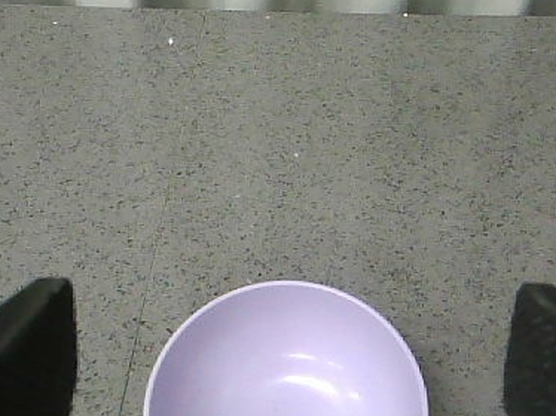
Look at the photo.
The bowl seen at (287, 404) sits 0.397 metres from the camera.
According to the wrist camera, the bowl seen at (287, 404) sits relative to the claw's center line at 0.198 metres down.
